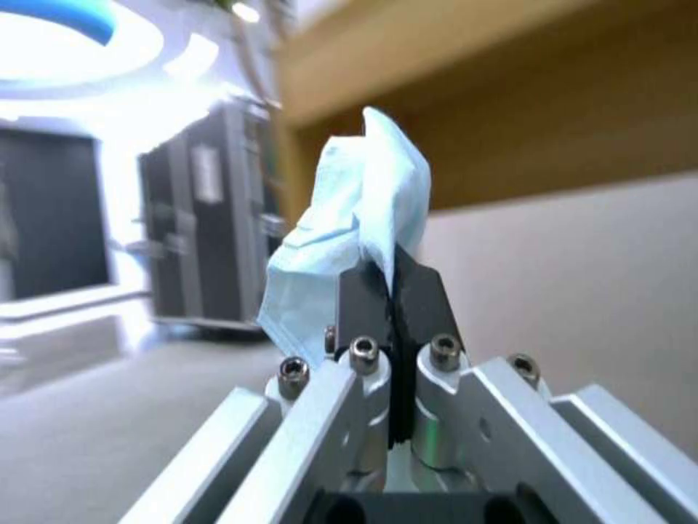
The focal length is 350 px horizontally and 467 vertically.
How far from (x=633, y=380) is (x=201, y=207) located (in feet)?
8.200

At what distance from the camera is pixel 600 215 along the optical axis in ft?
2.714

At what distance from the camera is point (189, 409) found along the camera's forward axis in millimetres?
1660

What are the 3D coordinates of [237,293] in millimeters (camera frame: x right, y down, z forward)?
(-760, 167, 2380)

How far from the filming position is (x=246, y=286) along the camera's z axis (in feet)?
7.770

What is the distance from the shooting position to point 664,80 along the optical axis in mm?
529

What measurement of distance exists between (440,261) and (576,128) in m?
0.509

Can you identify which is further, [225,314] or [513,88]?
[225,314]

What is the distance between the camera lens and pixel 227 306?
2456 millimetres

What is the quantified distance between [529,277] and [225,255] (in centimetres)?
200.0

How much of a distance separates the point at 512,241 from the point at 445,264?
192 millimetres

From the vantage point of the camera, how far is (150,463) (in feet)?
3.968

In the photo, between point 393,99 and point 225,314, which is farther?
point 225,314

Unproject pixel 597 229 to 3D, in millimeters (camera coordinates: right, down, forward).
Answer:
(590, -55, 834)

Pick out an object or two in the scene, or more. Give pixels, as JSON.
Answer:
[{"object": "mask", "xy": [349, 232]}]

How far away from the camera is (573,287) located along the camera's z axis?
873 millimetres

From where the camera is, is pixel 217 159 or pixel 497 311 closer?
pixel 497 311

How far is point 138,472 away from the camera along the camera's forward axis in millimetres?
1170
